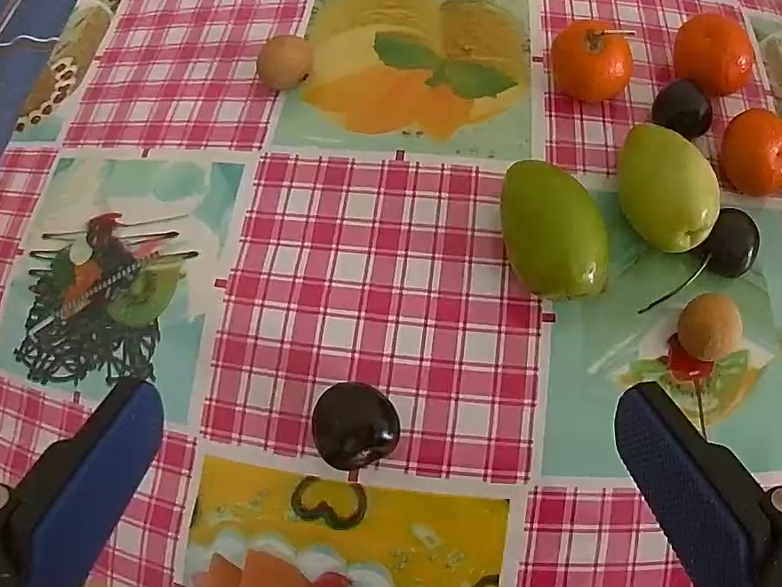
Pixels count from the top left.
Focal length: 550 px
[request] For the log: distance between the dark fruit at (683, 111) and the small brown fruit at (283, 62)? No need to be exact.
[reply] Roughly 18 centimetres.
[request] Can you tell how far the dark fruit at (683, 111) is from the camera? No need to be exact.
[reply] Roughly 21 centimetres.
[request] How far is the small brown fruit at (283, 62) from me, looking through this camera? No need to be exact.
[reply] Roughly 23 centimetres.
